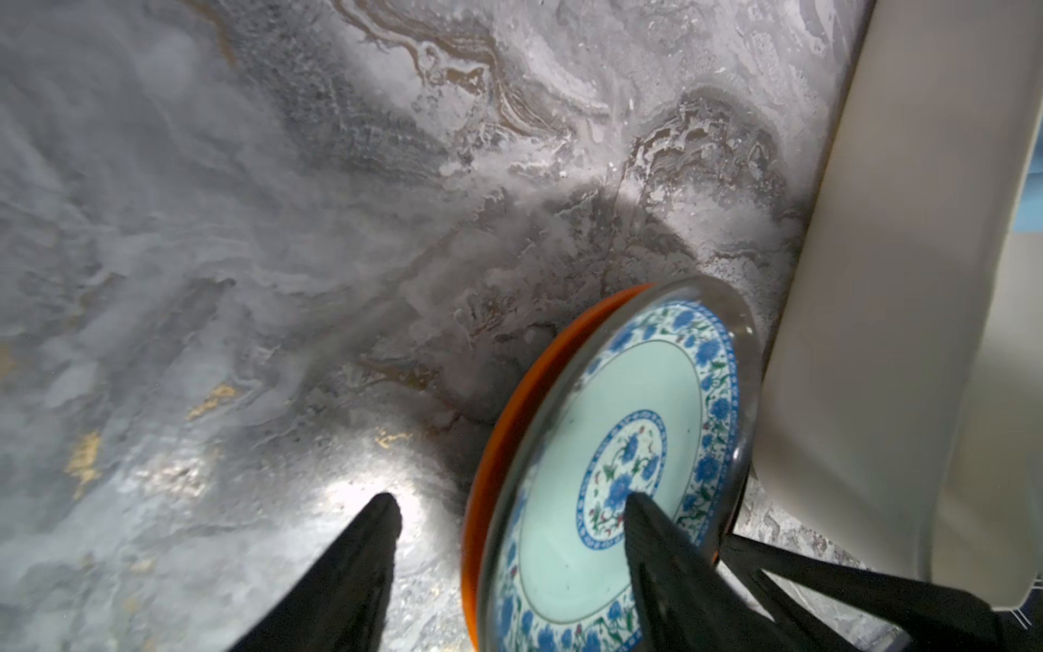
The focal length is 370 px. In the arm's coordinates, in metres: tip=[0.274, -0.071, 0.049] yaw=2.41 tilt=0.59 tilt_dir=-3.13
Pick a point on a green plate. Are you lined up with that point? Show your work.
Green plate: at (610, 430)
Spot straight below the gripper: (500, 504)
Offset right in the image ≈ 0.057 m
Offset up in the image ≈ 0.002 m
Image right, in the arm's axes = (cos(yaw), sin(yaw)) = (cos(2.41), sin(2.41)) = (-0.744, 0.668)
Image up, in the arm's axes = (-sin(yaw), cos(yaw)) = (-0.668, -0.744)
Move = offset right × image right + offset up × image up = 0.057 × (-0.744, 0.668) + 0.002 × (-0.668, -0.744) = (-0.044, 0.037) m
New position = tip + move = (0.274, -0.071) + (-0.044, 0.037) = (0.230, -0.034) m
Distance to move = √((-0.044)² + 0.037²) = 0.057 m
Lined up (within 0.02 m)? 0.057 ≥ 0.02, so no
